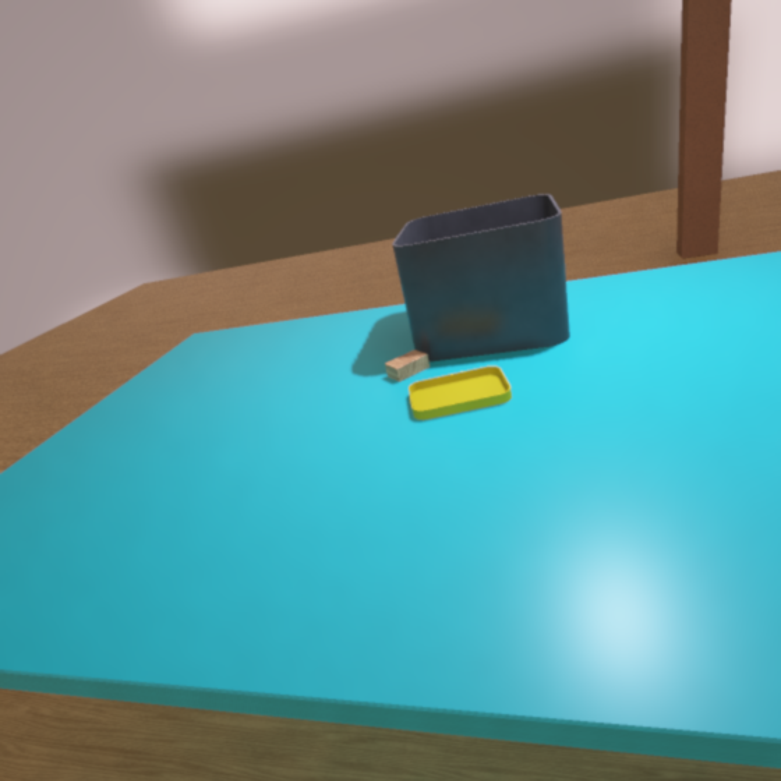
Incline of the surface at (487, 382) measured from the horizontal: 1 deg
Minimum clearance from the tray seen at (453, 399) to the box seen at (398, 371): 0.051 m
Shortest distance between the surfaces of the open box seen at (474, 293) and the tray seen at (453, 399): 0.078 m
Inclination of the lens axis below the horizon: 26 deg
